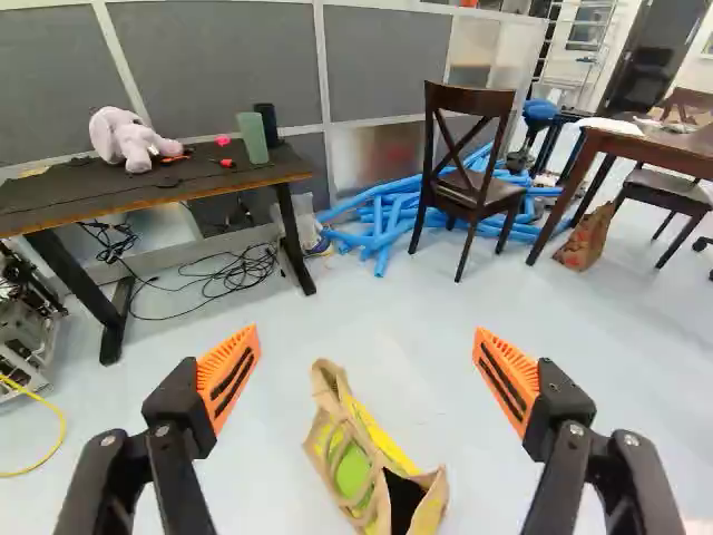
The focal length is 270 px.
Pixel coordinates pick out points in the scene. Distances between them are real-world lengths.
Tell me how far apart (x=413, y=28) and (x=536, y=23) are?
0.953 m

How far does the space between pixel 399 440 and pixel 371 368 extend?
11.24 inches

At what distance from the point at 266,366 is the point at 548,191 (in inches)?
86.39

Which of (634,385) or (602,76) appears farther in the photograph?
(602,76)

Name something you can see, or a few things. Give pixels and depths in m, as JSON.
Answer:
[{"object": "tan bag", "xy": [347, 466], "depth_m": 0.730}, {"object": "dark table", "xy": [70, 198], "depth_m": 0.825}, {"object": "floor", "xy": [335, 308], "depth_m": 1.356}, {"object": "pink toy", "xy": [133, 142], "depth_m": 0.965}]

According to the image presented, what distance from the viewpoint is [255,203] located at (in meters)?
1.567

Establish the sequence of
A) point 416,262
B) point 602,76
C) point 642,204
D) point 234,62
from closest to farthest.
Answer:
point 234,62 < point 416,262 < point 642,204 < point 602,76

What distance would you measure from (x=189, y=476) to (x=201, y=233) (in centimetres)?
175.3

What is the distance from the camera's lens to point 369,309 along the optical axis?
1353 mm

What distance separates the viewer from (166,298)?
1.392 meters

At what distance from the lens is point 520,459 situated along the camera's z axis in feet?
2.830

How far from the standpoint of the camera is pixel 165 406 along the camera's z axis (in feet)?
0.368

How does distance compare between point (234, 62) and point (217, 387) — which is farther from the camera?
point (234, 62)

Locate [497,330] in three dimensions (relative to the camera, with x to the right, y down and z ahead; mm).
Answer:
(618, 248, 1268)

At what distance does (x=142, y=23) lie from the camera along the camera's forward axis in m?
0.950

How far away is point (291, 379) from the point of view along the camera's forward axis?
106.8cm

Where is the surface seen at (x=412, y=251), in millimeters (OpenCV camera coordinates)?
(289, -173, 1708)

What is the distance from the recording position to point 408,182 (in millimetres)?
1982
